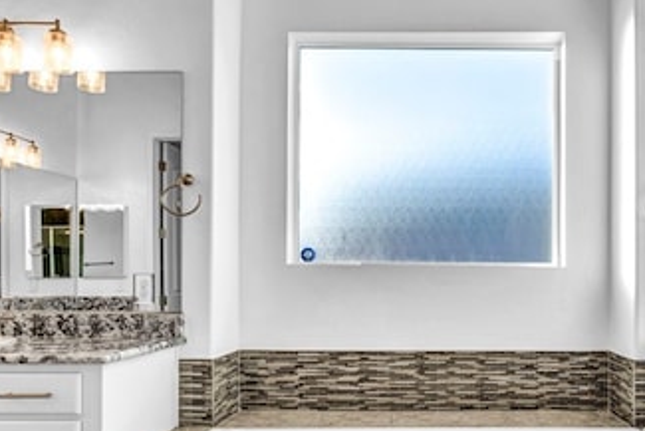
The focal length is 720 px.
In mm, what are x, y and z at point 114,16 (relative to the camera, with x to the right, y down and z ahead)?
(-784, -753, 2998)

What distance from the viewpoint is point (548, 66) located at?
3.10 meters

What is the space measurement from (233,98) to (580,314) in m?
1.71

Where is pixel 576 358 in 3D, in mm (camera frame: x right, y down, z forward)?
(1075, 604, 2900)

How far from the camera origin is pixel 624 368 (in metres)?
2.68

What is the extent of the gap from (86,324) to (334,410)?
1.04 metres

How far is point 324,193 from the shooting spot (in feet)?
10.4

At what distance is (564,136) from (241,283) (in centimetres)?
152

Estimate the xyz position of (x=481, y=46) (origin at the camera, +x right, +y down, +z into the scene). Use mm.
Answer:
(691, -725, 3117)

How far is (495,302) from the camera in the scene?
298 centimetres

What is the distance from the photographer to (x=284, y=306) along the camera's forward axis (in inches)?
122

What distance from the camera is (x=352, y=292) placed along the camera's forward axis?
3067 mm

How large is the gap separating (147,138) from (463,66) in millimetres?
1343

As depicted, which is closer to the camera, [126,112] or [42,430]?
[42,430]

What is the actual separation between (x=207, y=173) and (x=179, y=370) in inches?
30.0

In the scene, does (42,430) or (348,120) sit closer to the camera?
(42,430)

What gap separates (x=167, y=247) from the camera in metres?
2.90

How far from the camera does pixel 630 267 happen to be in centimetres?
268

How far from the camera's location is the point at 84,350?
2.48 meters

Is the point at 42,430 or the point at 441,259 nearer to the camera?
the point at 42,430

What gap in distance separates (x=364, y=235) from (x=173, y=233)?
78 centimetres
